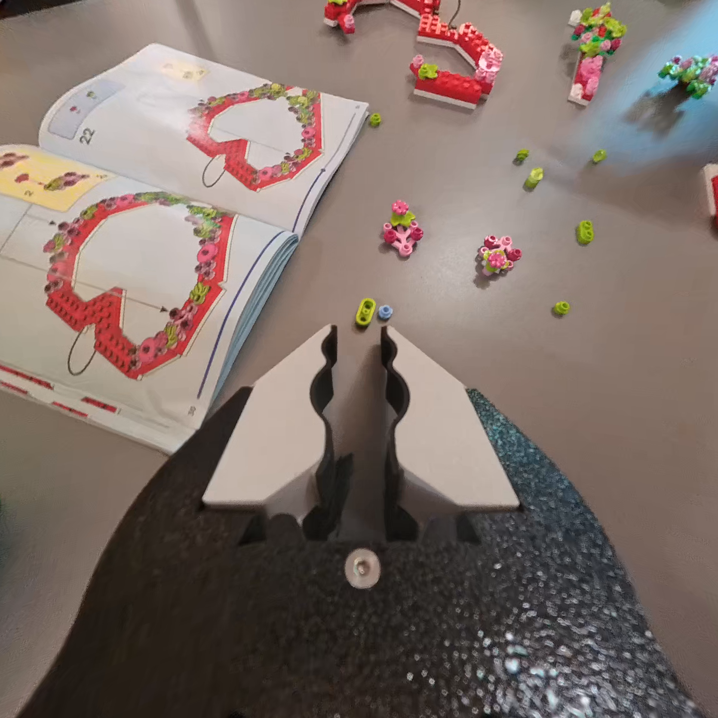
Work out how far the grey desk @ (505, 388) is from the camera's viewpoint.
It's roughly 156 millimetres from the lens.
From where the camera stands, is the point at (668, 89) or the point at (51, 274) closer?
The point at (51, 274) is nearer.
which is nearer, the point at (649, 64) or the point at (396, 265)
Closer: the point at (396, 265)
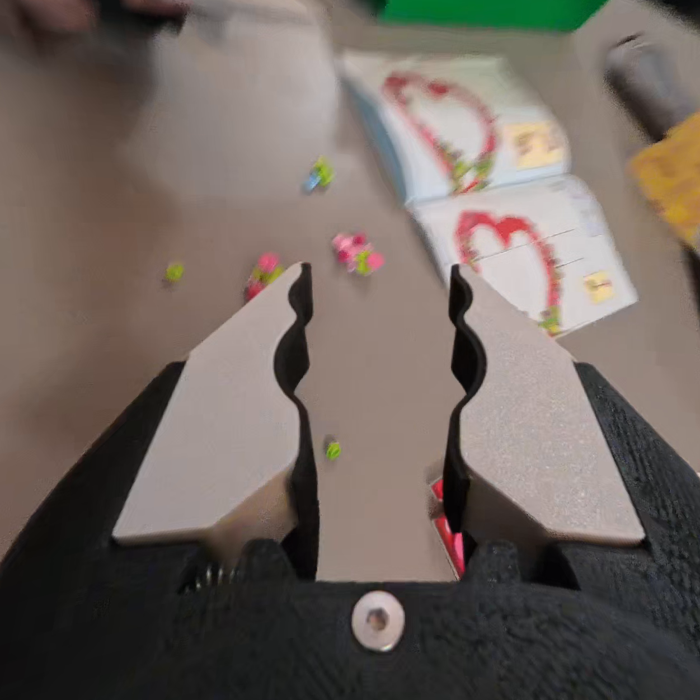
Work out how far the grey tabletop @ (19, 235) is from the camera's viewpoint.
It's roughly 217 millimetres from the lens.
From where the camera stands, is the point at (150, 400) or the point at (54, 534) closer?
The point at (54, 534) is nearer.
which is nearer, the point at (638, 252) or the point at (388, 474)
Closer: the point at (388, 474)
